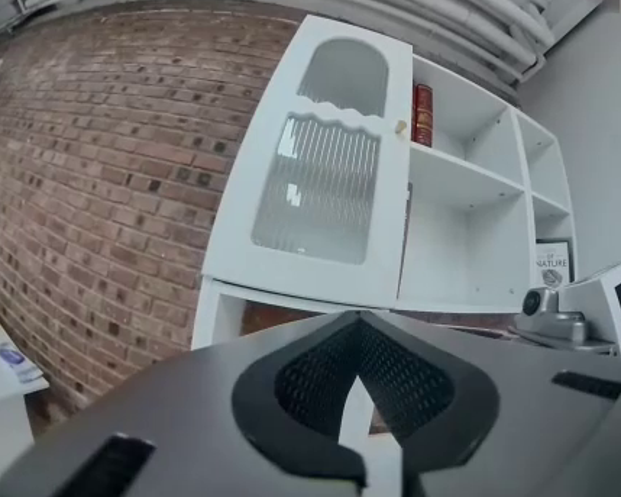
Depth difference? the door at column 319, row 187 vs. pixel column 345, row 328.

around 0.248 metres

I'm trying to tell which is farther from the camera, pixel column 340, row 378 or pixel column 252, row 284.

pixel column 252, row 284

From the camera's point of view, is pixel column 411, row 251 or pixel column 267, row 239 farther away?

pixel column 411, row 251

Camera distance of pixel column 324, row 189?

around 0.350 metres

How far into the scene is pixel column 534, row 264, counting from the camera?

around 0.383 metres

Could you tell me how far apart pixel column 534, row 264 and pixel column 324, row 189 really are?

around 0.558 metres

